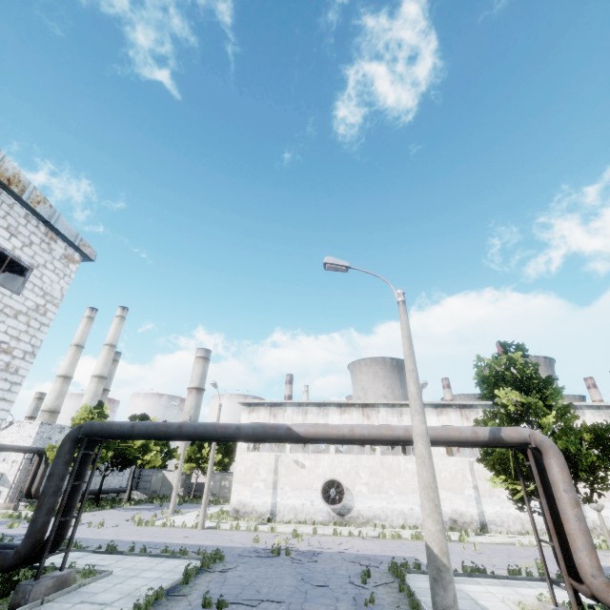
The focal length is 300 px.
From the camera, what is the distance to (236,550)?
16797 millimetres

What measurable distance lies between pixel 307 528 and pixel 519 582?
1549 cm

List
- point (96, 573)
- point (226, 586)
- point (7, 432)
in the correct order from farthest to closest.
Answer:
1. point (7, 432)
2. point (96, 573)
3. point (226, 586)

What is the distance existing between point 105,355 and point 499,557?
6395 centimetres

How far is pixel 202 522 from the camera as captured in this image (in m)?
22.4

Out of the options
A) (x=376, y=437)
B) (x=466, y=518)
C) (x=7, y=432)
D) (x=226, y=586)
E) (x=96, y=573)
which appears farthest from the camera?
(x=7, y=432)

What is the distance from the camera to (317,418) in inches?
1156

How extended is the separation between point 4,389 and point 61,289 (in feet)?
12.0

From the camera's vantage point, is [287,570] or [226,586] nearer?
[226,586]

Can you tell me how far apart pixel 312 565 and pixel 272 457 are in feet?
46.6

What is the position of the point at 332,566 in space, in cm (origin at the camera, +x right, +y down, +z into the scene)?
(128, 1236, 1441)

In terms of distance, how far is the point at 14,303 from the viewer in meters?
9.41

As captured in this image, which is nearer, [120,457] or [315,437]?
[315,437]

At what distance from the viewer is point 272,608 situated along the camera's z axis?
9.77 meters

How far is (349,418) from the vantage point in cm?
2908

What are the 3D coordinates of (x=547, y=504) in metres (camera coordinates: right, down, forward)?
(7.93, 6.53, 9.97)

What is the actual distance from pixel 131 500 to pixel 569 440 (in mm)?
44578

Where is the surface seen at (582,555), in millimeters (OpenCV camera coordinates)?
(7786, 7011, 8547)

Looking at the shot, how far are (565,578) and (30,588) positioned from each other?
619 inches

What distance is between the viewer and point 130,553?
15164 mm

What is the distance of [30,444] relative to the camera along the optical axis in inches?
1261

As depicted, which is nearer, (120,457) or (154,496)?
(120,457)

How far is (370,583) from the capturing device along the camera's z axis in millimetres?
12289
